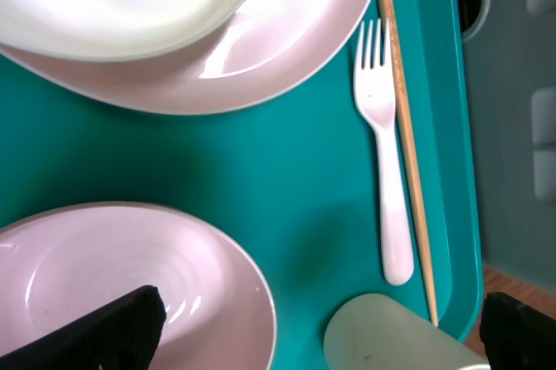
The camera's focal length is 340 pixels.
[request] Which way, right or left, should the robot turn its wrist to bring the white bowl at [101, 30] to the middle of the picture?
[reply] left
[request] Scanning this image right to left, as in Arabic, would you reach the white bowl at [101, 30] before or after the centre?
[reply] after
